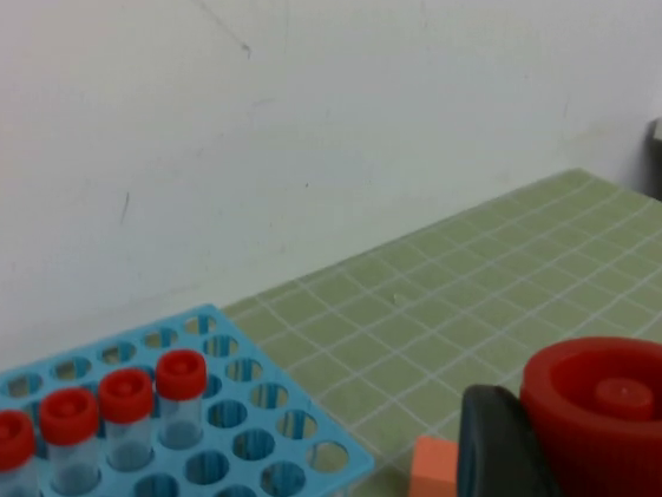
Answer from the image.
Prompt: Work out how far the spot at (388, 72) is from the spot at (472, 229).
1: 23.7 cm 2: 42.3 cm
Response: 1: 23.7 cm

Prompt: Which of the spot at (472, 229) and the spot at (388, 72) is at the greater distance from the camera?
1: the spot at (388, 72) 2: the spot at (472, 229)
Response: 2: the spot at (472, 229)

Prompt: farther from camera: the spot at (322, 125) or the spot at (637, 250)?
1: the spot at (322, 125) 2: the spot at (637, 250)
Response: 2: the spot at (637, 250)

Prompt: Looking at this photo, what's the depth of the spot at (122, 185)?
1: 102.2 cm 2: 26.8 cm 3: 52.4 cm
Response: 3: 52.4 cm

